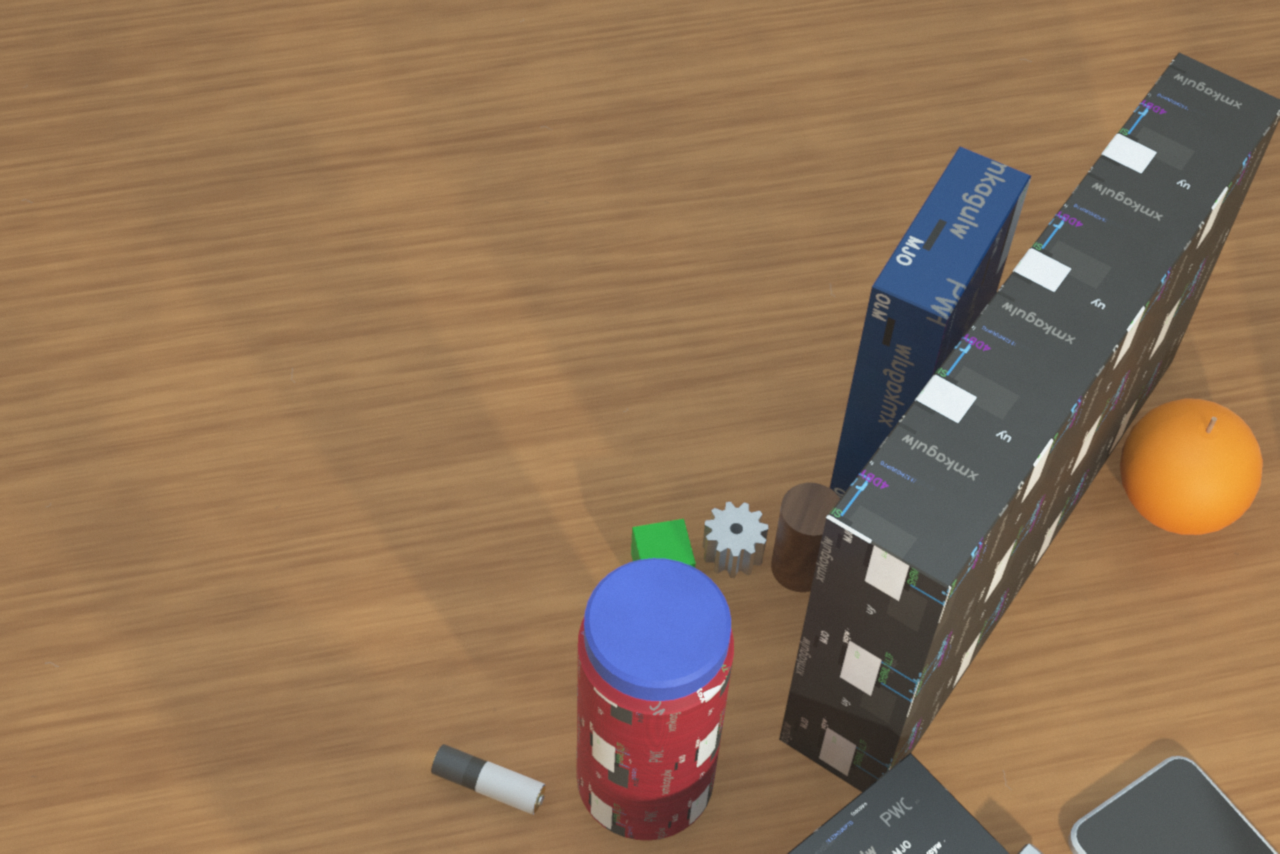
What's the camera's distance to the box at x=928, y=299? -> 77.8 cm.
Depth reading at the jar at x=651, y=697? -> 71.6 cm.
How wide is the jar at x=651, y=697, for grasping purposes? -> 5.9 cm.
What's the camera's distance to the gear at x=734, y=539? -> 89.7 cm.
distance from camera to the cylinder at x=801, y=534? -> 86.4 cm.
